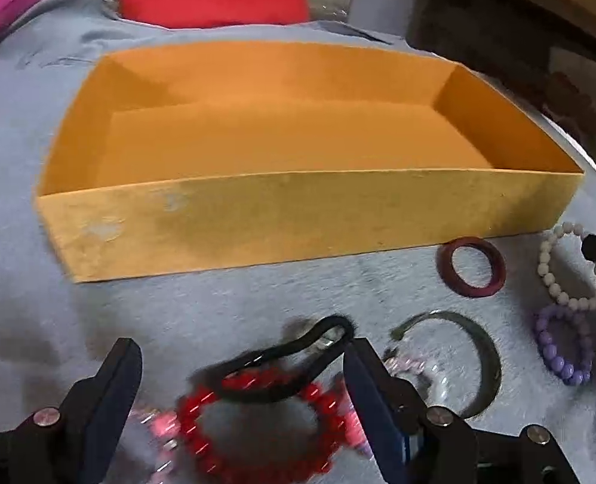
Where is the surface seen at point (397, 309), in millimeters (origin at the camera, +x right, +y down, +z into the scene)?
(54, 36, 190)

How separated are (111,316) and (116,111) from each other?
8.54 inches

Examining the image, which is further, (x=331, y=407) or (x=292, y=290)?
(x=292, y=290)

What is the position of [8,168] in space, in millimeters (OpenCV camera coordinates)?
(-237, -64, 230)

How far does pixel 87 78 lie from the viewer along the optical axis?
0.21m

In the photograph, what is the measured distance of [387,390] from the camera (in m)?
0.09

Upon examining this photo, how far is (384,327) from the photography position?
7.15 inches

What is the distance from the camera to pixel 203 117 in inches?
11.81

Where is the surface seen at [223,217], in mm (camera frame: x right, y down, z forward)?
(-34, -11, 165)

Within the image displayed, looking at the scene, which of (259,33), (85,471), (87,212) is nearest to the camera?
(85,471)

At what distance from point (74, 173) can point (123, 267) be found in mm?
71

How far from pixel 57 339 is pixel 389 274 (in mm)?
183

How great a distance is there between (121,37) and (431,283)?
0.52 m

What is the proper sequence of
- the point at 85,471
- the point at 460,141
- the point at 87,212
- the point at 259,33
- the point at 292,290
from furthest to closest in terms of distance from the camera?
the point at 259,33 > the point at 460,141 > the point at 292,290 > the point at 87,212 > the point at 85,471

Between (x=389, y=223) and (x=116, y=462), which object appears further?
(x=389, y=223)

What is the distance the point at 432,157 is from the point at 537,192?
108mm

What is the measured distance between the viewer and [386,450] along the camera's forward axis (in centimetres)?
7.6

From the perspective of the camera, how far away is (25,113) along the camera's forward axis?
0.951ft

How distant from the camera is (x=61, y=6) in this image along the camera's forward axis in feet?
1.30

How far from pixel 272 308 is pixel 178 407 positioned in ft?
0.22

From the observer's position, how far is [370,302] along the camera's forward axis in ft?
0.63

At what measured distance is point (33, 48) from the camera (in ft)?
1.16

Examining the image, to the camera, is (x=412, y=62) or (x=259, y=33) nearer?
(x=412, y=62)
